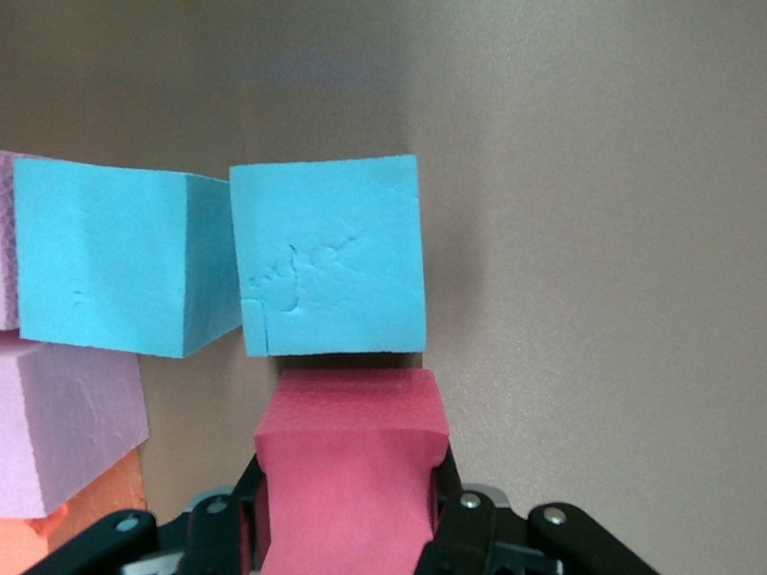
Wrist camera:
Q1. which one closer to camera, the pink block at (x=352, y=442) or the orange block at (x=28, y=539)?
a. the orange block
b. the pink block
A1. b

